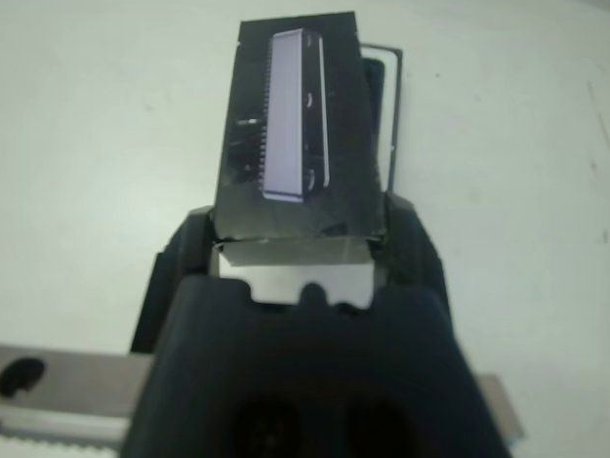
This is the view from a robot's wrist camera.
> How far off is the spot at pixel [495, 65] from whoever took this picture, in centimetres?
21.3
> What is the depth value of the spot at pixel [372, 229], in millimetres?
85
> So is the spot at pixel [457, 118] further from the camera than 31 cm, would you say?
nope
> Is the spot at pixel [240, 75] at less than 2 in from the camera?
nope
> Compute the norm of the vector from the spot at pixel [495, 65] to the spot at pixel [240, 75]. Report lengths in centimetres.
20.0
